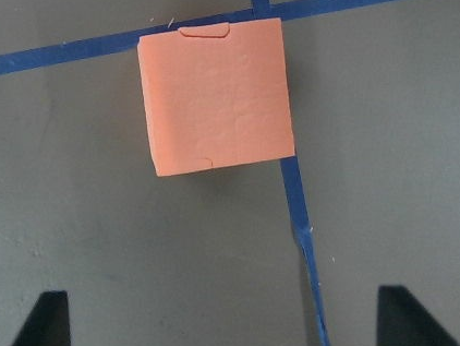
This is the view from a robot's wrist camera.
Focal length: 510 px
1. how far ahead of the gripper tips is the orange block along its axis
In millimetres, please. Format: JSON
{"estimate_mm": 59}
2. Vertical misalignment, gripper frame, to the orange block: how much and which way? In millimetres, please. Format: JSON Use signs: + is up.
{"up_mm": 69}
